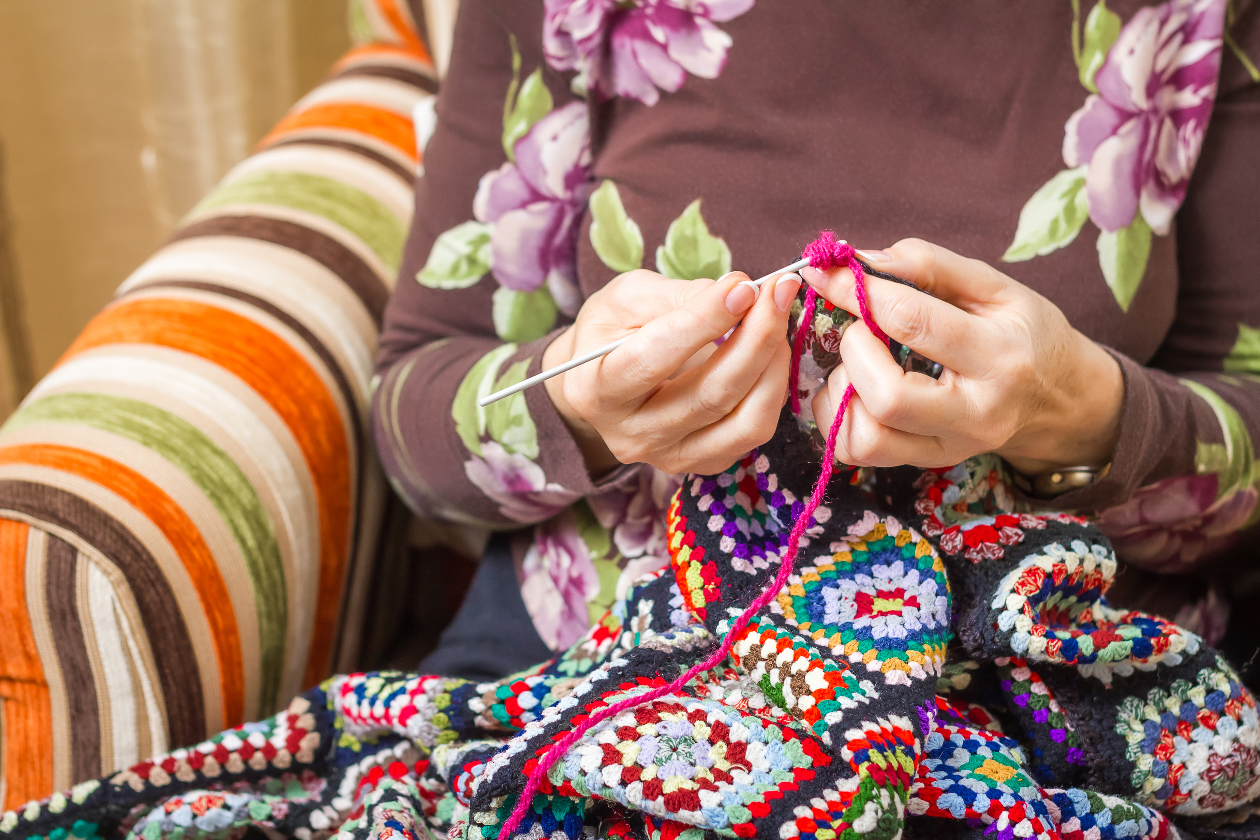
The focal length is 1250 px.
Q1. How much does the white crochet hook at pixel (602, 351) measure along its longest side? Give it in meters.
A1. around 0.132 meters

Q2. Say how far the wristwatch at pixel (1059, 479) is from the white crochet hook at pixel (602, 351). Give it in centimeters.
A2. The distance is about 21.3 centimeters.

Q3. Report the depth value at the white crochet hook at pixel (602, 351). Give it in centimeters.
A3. The camera is 46.5 centimeters from the white crochet hook at pixel (602, 351).

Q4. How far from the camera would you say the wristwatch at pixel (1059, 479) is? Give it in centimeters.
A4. Somewhere near 53.6 centimeters.

